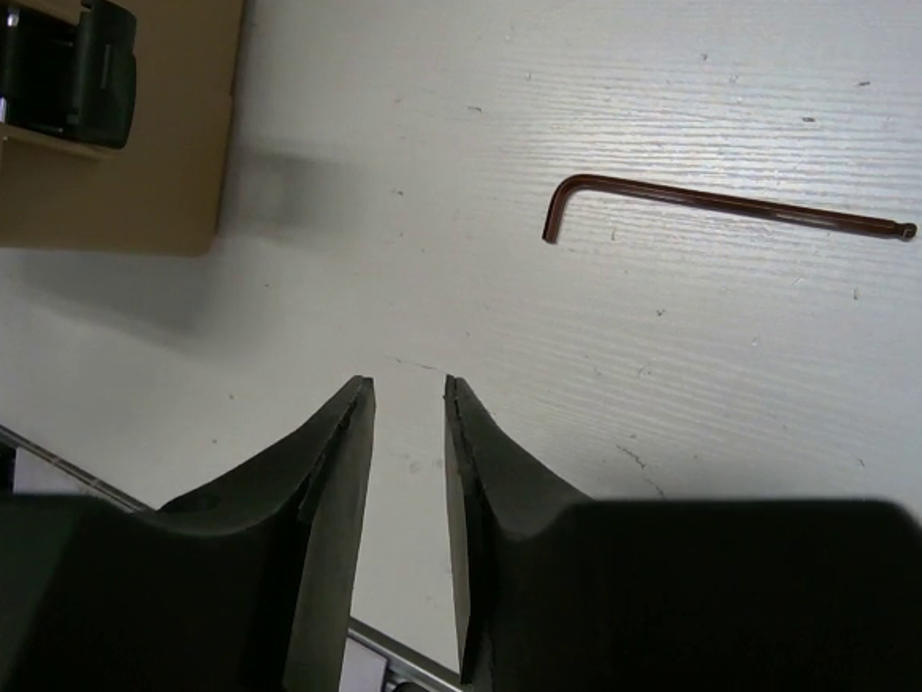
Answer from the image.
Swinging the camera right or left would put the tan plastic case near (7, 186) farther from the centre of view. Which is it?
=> right
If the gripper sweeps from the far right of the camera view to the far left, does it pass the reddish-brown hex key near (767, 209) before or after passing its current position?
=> before
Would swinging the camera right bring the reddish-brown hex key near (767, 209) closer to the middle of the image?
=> yes
